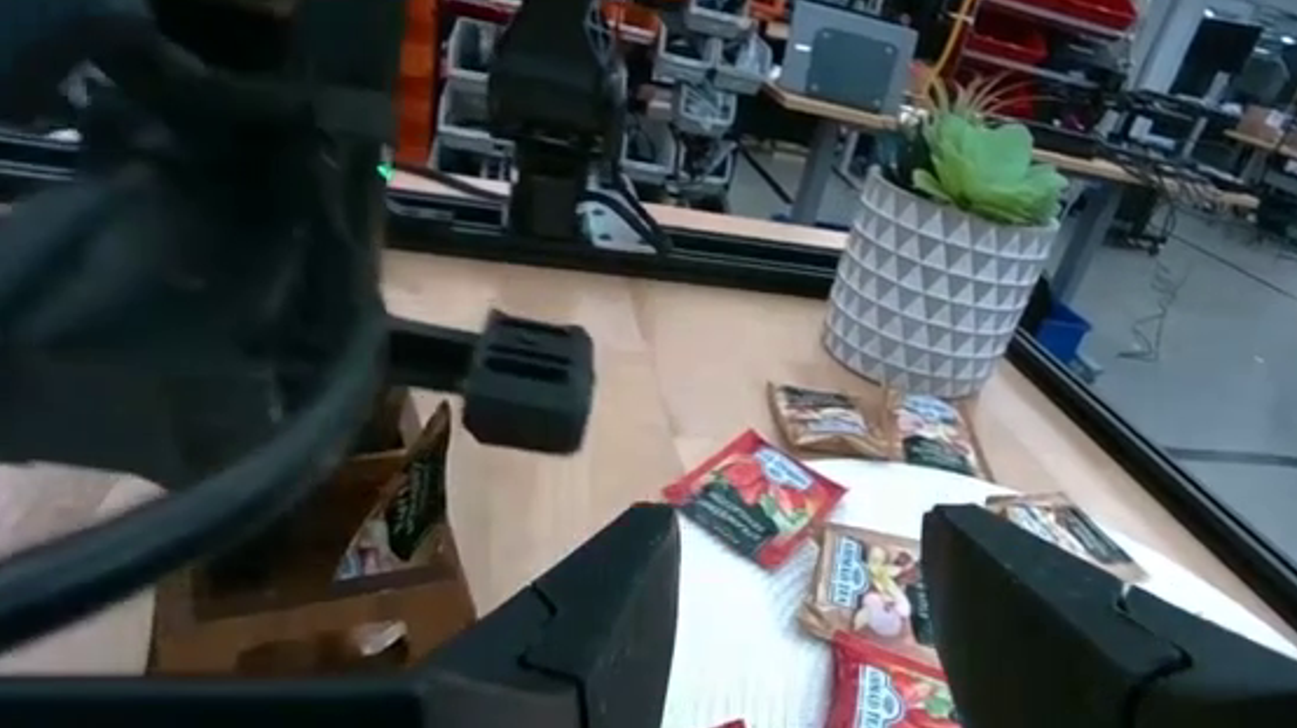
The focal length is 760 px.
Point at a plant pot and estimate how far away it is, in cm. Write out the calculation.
Pixel: (939, 270)
Edges: (838, 264), (1017, 318)
Size in pixels = sqrt((1017 - 838)**2 + (318 - 264)**2) = 187 px
True size ~ 12.2 cm
Depth = focal length * true size / size in pixels = 760 * 12.2 / 187 = 49.6 cm
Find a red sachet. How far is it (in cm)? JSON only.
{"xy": [752, 495], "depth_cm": 36.2}
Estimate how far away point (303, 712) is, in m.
0.035
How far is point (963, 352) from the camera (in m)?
0.493
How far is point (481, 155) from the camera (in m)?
2.067
